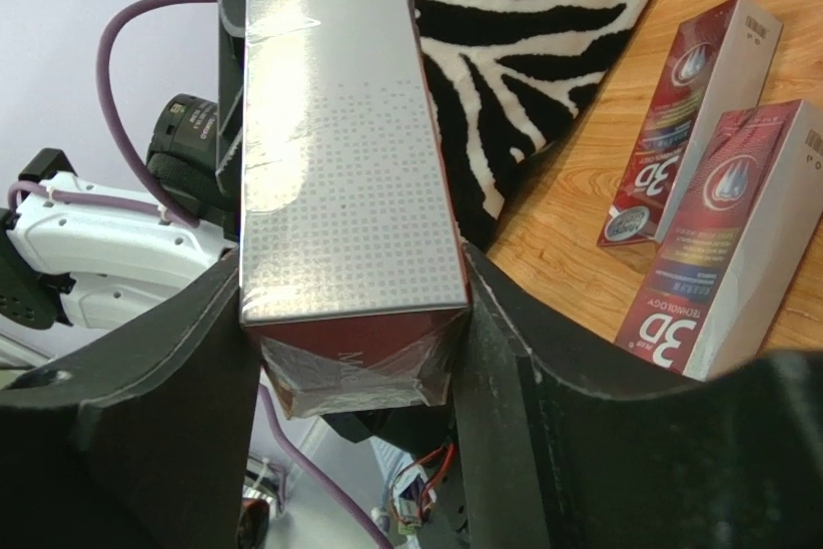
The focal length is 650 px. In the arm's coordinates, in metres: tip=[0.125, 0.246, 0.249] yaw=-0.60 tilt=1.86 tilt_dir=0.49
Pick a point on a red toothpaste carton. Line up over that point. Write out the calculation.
Red toothpaste carton: pixel (725, 41)
Spot straight below the gripper: below the picture
Error right in the picture ≈ 0.146 m
Error up in the picture ≈ 0.301 m
Picture right, in the arm's axes = (cos(yaw), sin(yaw)) = (cos(-0.60), sin(-0.60)) = (0.825, -0.565)
Picture up, in the arm's axes = (-sin(yaw), cos(yaw)) = (0.565, 0.825)
Move = error right * picture right + error up * picture up = 0.146 * (0.825, -0.565) + 0.301 * (0.565, 0.825) = (0.291, 0.166) m
Goal = tip + move = (0.125, 0.246) + (0.291, 0.166) = (0.416, 0.412) m
Distance to move = sqrt(0.291^2 + 0.166^2) = 0.335 m
Lined up before the move (within 0.02 m)? 0.335 >= 0.02, so no
